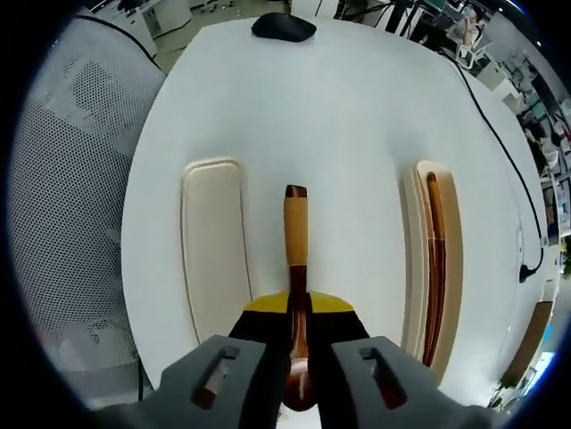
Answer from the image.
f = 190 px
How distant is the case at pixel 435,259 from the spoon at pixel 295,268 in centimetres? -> It's about 12.5 cm.
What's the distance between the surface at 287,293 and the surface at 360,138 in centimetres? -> The distance is about 14.0 cm.
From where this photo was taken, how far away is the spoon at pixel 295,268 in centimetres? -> It's 11.6 cm away.
